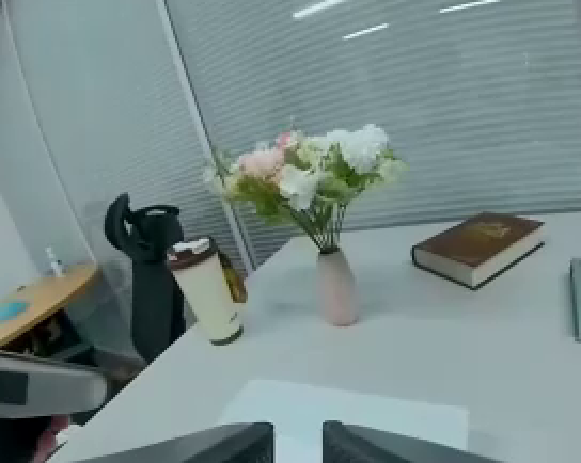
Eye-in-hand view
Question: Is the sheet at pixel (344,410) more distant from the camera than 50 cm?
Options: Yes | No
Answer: No

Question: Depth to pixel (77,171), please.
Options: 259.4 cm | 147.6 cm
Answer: 147.6 cm

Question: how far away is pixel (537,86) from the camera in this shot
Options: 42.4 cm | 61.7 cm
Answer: 61.7 cm

